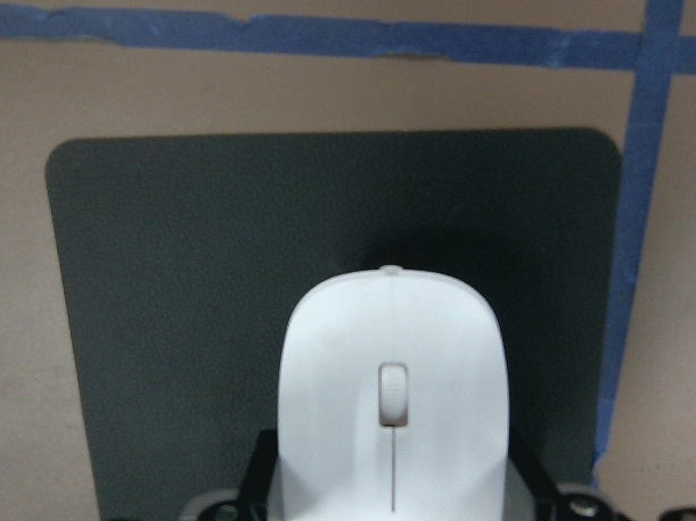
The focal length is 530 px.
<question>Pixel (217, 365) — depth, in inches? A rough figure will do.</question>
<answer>7 inches</answer>
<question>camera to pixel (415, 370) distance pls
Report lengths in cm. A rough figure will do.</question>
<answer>13 centimeters</answer>
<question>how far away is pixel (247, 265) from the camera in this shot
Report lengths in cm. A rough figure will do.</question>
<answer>16 centimeters</answer>
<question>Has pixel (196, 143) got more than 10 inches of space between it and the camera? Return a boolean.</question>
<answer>False</answer>
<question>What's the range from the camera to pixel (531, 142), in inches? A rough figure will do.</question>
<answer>6 inches</answer>
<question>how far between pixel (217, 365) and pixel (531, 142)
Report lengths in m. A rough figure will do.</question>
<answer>0.12 meters</answer>
